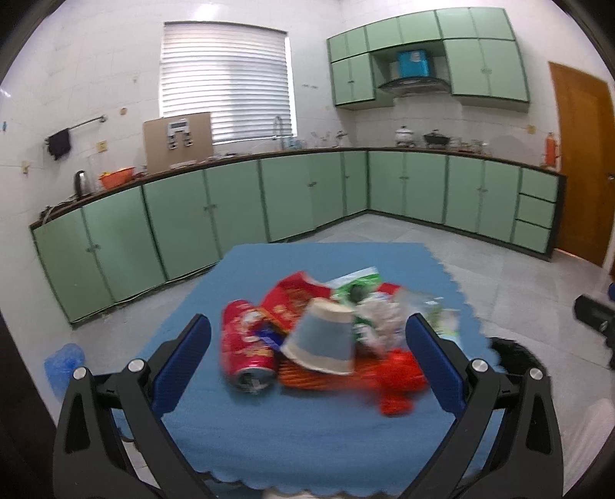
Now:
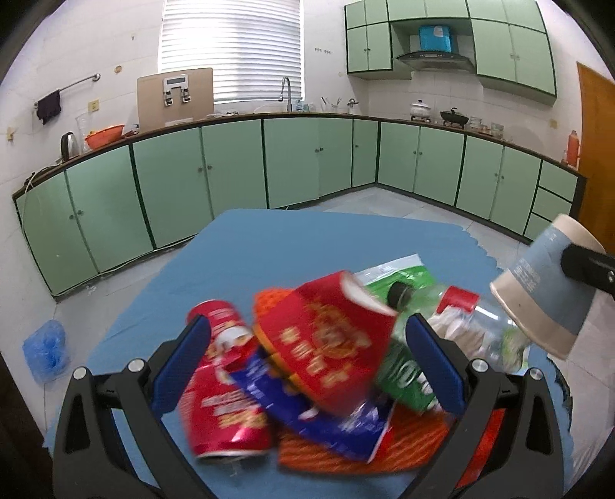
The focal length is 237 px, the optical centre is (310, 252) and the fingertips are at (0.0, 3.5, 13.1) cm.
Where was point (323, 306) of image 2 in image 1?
[294, 290]
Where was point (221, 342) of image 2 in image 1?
[245, 321]
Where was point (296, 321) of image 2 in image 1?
[281, 301]
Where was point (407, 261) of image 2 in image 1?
[366, 271]
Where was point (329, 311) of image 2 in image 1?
[298, 292]
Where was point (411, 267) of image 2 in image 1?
[368, 275]
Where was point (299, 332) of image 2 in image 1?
[285, 307]
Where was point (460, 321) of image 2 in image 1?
[380, 298]
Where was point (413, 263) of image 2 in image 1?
[370, 272]
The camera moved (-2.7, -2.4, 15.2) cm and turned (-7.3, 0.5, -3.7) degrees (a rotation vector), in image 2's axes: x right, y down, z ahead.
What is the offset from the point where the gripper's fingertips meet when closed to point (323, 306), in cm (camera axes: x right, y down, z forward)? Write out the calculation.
Match in image 1: (294, 290)
Lens distortion: small
Corrected for the turn = (294, 290) rotated by (7.3, -0.5, 3.7) degrees = (291, 258)
Disparity in y = 258 - 306 = -48 px
Pixels from centre = 258 - 252 = 6 px
Depth = (focal length * move down - pixels from centre * move ahead) / disparity = (237 * (-2.4) - 6 * 15.2) / (-48) = (-568.8 - 91.2) / (-48) = -660 / (-48) = 13.8 cm
Right of the camera = (x - centre x) * depth / focal length = (323 - 310) * 13.8 / 237 = 0.8 cm
Down from the camera = (y - centre y) * depth / focal length = (306 - 252) * 13.8 / 237 = 3.1 cm
From the fingertips = (right, down, depth) - fingertips = (0.8, 3.1, 13.8) - (0.0, 3.5, 13.1) = (0.8, -0.4, 0.7) cm
Between the fingers? maybe
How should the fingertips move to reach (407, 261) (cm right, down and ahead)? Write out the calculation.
Match in image 1: (366, 271)
Lens distortion: too large to triangulate
Depth by eye ~ 29.6 cm
Right of the camera ~ 12.9 cm
Down from the camera ~ 1.2 cm
From the fingertips = (right, down, depth) - fingertips = (12.9, 1.2, 29.6) - (0.0, 3.5, 13.1) = (12.9, -2.3, 16.5) cm
Between the fingers? no
